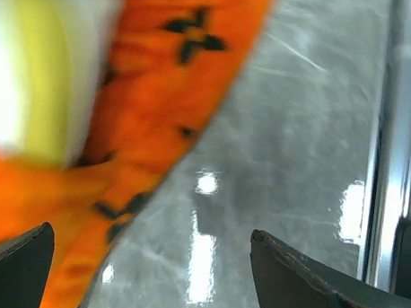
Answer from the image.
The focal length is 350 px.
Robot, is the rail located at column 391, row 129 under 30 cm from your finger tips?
Yes.

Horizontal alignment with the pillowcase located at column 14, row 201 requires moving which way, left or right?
Left.

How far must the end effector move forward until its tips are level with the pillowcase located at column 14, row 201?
Roughly 58 mm.

